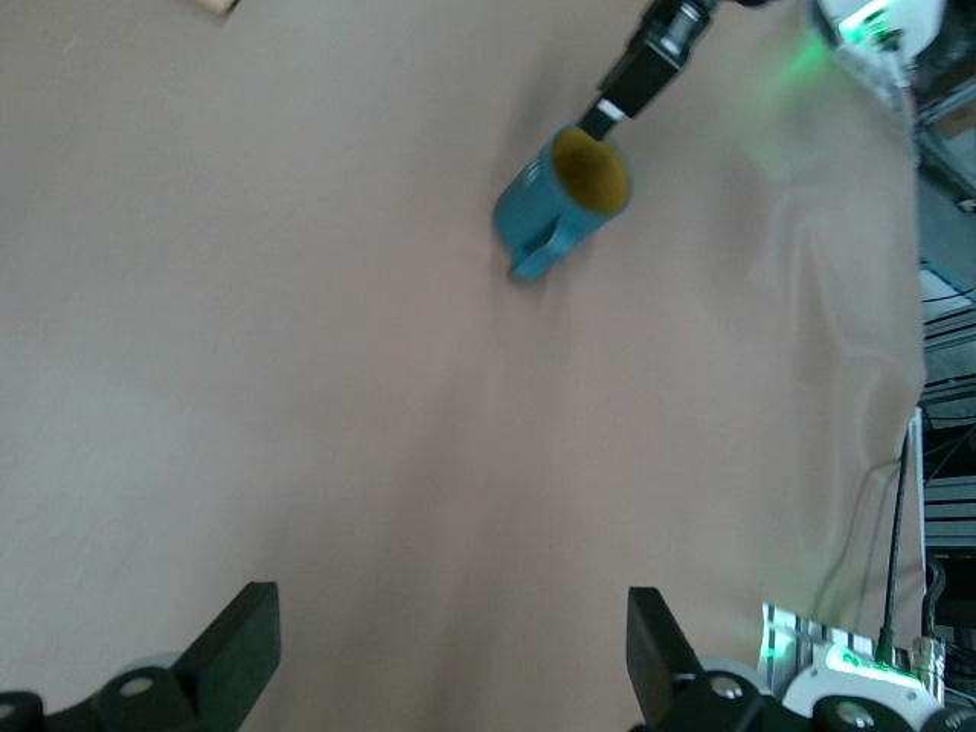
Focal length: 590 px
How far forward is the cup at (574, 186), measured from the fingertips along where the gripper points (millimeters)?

approximately 301 mm

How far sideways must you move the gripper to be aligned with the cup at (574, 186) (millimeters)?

right by 72 mm

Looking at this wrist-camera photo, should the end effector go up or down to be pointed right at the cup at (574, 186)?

up

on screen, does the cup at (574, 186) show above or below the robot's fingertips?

above

